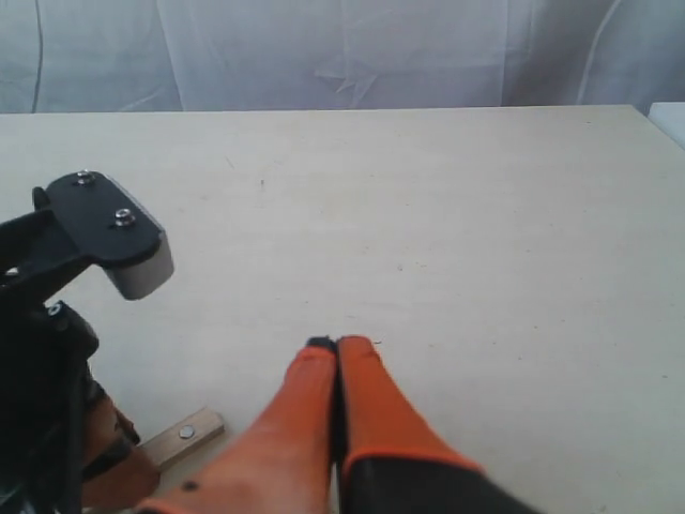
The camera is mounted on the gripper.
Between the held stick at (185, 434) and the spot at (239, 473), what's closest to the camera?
the spot at (239, 473)
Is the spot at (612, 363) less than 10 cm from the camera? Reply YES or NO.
NO
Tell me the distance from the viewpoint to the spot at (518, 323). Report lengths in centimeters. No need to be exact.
36 cm
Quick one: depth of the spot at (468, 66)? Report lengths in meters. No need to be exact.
0.73 m
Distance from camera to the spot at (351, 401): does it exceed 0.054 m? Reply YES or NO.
YES
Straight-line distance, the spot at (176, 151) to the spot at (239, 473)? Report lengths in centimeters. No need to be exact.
56 cm
